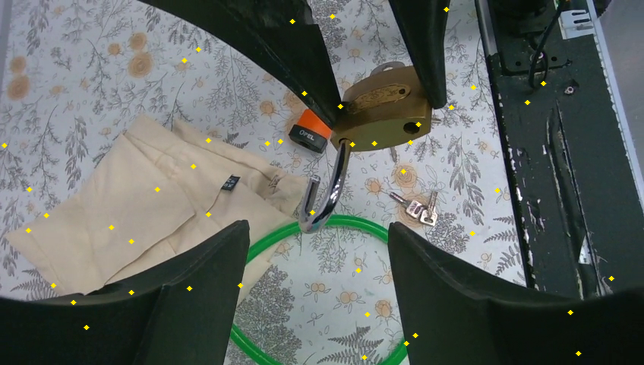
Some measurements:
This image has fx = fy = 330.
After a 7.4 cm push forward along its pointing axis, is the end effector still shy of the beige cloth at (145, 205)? yes
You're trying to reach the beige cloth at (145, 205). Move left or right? left
